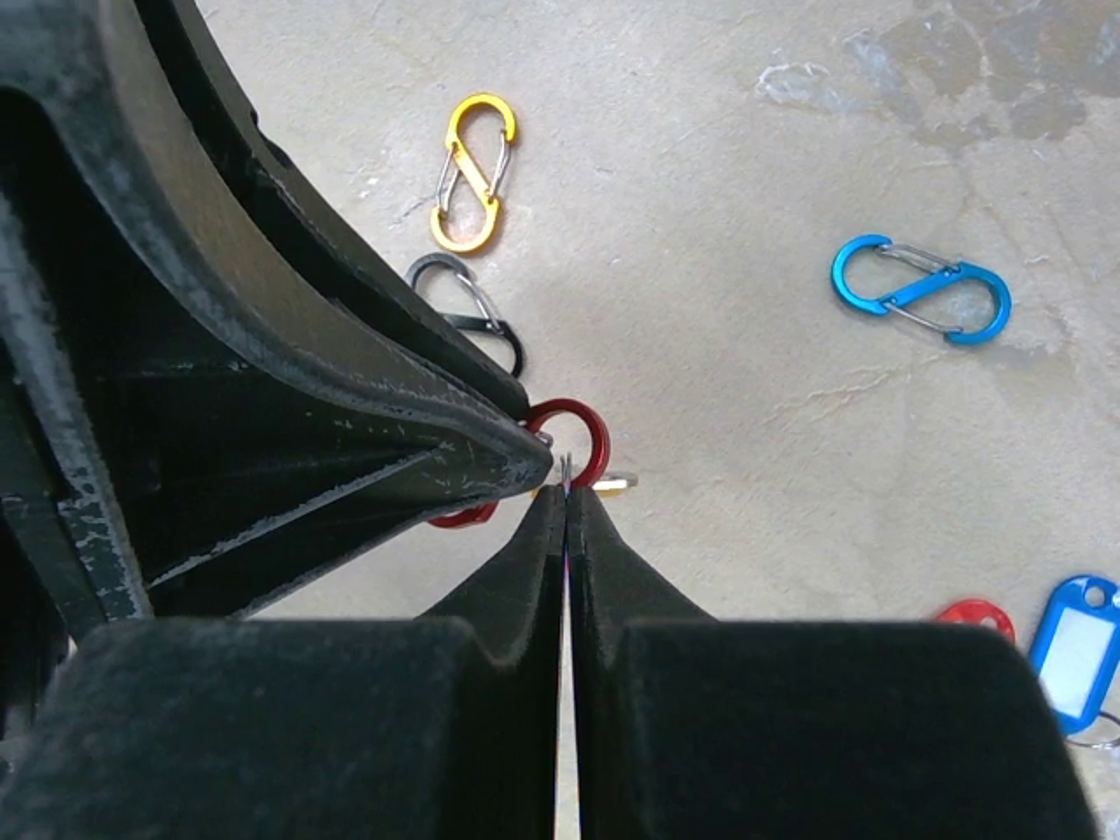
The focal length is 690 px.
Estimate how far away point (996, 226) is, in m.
0.201
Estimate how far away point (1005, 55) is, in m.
0.198
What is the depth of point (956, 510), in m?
0.207
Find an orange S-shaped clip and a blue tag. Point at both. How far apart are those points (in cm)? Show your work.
Orange S-shaped clip: pixel (483, 188), depth ≈ 22.3 cm
Blue tag: pixel (1075, 651), depth ≈ 20.0 cm
Offset across the image ≈ 22.8 cm
Depth offset = 22.3 - 20.0 = 2.3 cm
Straight-line distance = √(offset across the image² + depth offset²) = √(22.8² + 2.3²) = 22.9 cm
